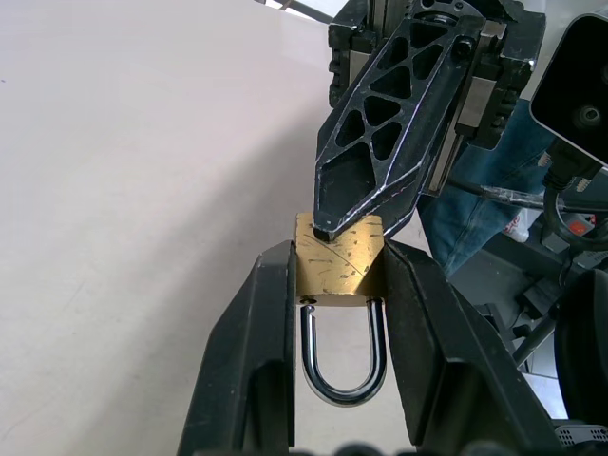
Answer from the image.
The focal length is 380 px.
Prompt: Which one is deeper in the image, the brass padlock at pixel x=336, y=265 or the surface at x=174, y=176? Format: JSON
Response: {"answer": "surface at x=174, y=176"}

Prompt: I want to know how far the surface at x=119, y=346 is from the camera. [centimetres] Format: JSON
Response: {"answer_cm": 17.5}

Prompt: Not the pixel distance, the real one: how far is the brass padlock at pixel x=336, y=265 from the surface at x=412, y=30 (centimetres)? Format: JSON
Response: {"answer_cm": 7.3}

